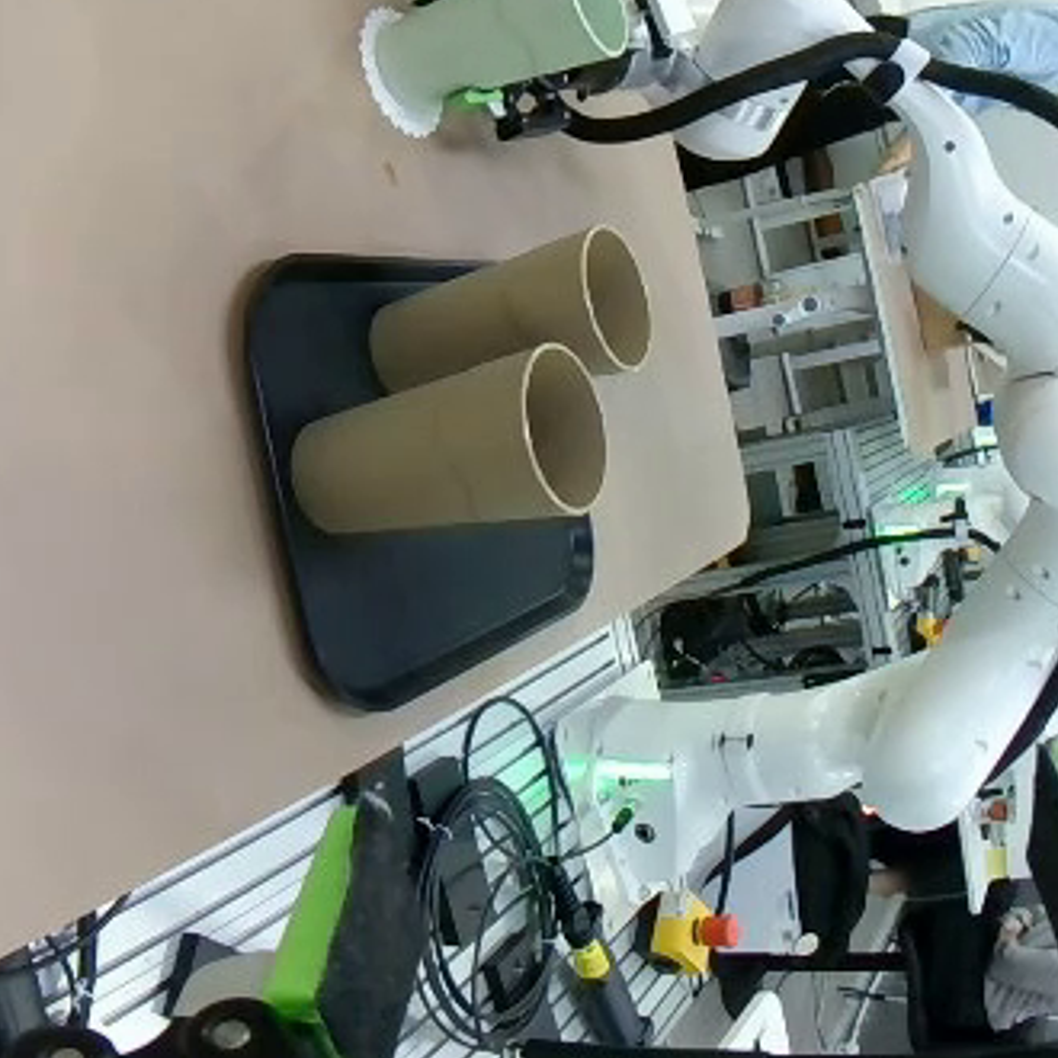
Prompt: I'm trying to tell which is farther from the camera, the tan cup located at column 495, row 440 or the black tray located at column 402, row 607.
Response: The black tray.

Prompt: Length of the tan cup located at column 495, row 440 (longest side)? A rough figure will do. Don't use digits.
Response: One hundred seventy-one millimetres.

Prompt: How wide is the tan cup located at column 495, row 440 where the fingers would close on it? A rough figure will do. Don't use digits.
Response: Seventy-three millimetres.

